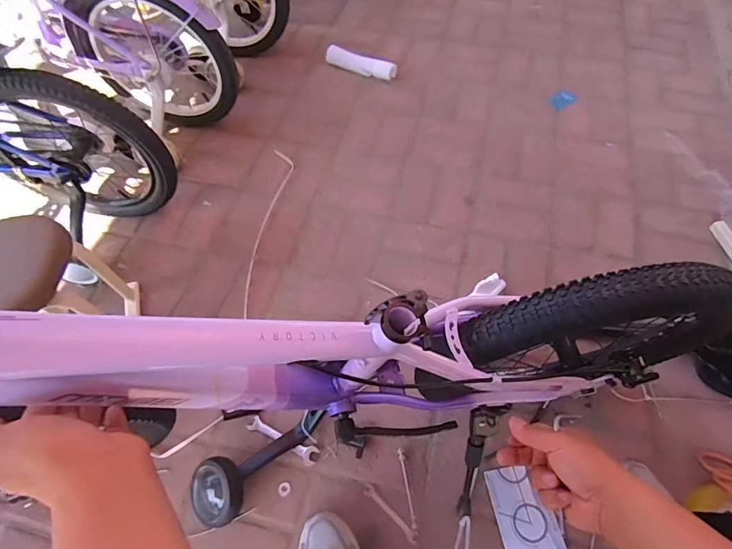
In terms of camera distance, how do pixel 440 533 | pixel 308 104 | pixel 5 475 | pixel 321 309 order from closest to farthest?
pixel 5 475, pixel 440 533, pixel 321 309, pixel 308 104

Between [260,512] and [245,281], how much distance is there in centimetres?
46.8

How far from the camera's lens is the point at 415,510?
0.756 meters

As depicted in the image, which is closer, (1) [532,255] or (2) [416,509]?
(2) [416,509]

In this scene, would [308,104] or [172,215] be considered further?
[308,104]

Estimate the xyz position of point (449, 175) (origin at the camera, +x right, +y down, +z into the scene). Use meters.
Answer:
(0.218, -0.257, 1.124)

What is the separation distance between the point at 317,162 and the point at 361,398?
2.427ft

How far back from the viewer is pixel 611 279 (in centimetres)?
45.4

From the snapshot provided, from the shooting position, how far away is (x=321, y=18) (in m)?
1.574

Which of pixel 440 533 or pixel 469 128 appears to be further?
pixel 469 128

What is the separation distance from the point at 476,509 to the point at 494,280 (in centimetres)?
44.9

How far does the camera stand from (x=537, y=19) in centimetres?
145.8

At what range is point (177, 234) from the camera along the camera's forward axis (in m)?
1.063

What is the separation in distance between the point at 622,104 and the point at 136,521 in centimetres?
146.0

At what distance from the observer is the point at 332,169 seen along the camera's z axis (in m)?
1.151

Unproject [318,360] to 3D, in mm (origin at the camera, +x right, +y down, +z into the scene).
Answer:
(-44, 80, 410)

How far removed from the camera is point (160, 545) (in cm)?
28.9

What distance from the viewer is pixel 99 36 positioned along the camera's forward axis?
1.031m

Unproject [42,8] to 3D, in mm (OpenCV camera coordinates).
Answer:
(-730, -603, 1021)

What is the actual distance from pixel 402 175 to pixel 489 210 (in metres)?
0.242

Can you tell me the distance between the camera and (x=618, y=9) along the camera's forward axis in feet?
4.830

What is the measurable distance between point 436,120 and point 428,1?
2.031 feet

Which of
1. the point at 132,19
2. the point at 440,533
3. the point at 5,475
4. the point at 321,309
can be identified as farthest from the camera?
the point at 132,19
